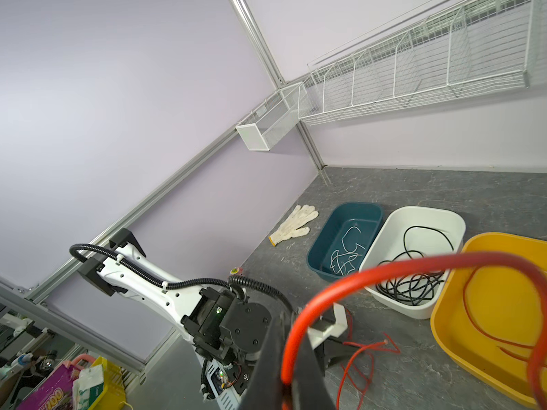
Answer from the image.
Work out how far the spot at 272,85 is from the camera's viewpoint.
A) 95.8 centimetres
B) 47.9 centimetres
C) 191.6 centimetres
A)

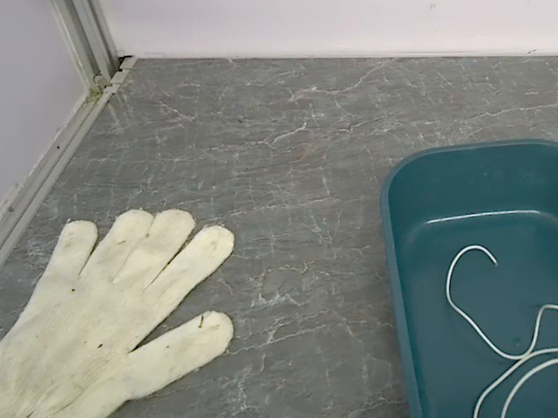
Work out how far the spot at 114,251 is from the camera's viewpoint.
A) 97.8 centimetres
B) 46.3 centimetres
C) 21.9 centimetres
B)

